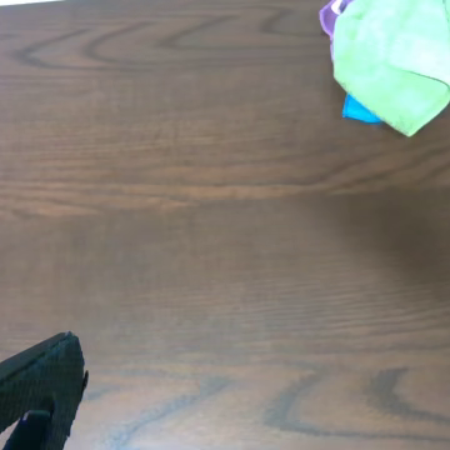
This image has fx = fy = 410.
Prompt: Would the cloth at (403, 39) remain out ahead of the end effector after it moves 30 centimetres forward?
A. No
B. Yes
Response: B

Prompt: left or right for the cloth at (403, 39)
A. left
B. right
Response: B

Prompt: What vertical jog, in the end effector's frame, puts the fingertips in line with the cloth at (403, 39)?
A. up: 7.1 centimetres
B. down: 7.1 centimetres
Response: A

